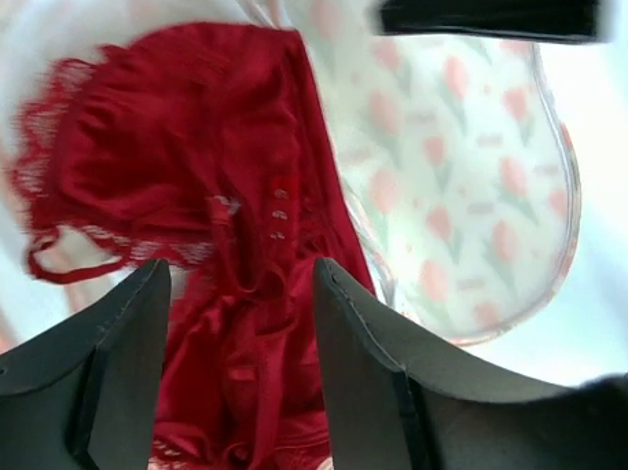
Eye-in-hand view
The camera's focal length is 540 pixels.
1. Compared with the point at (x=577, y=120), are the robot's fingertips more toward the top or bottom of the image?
bottom
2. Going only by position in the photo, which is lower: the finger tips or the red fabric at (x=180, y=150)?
the finger tips
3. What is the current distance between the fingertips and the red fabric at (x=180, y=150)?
5.5 inches
